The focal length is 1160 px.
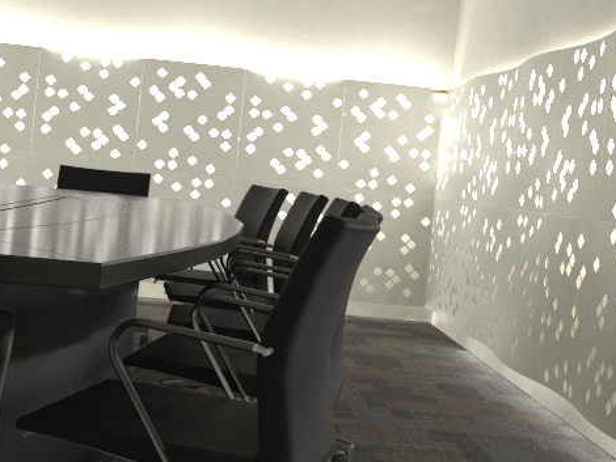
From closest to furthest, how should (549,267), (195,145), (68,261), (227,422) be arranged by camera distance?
(68,261), (227,422), (549,267), (195,145)

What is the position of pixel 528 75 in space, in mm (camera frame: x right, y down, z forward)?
(946, -668, 4936)

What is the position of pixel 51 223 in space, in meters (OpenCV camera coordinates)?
(-0.56, -0.02, 2.54)

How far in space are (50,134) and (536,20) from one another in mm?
2973

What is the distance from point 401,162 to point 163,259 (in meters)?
4.97

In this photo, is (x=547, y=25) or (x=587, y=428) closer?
(x=587, y=428)

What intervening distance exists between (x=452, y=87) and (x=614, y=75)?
10.4ft

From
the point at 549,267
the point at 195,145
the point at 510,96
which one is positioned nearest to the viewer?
the point at 549,267

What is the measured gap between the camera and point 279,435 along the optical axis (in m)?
1.80

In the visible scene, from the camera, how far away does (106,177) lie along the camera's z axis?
17.4 ft

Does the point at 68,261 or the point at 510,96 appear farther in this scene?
the point at 510,96

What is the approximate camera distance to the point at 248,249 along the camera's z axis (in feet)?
12.5

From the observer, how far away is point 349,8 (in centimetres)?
696

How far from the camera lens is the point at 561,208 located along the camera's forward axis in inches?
169

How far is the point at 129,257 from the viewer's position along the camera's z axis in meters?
1.85

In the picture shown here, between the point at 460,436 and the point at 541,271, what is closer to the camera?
the point at 460,436

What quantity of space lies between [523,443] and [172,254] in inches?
85.0

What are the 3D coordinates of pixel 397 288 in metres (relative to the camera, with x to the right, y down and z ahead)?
(0.53, 0.34, 6.92)

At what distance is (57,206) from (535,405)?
7.21 feet

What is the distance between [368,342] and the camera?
5.97 m

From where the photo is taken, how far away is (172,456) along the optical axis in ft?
6.00

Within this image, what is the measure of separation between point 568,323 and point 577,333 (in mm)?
119

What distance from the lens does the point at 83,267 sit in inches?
66.9
